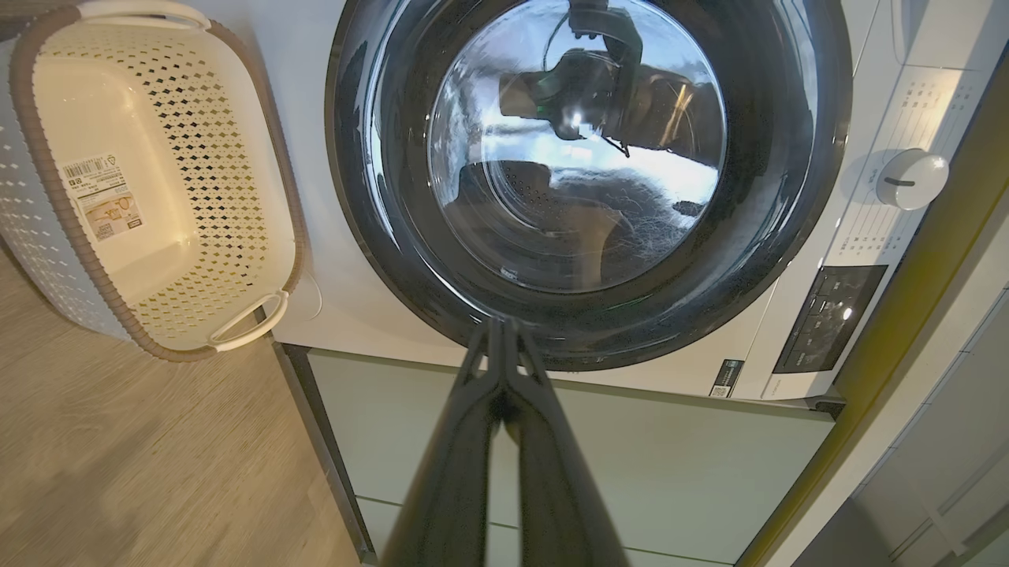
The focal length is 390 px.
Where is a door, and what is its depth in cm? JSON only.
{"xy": [591, 331], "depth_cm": 44.8}
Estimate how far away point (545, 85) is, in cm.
37.7
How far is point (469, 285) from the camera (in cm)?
45.8
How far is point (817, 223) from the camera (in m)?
0.37
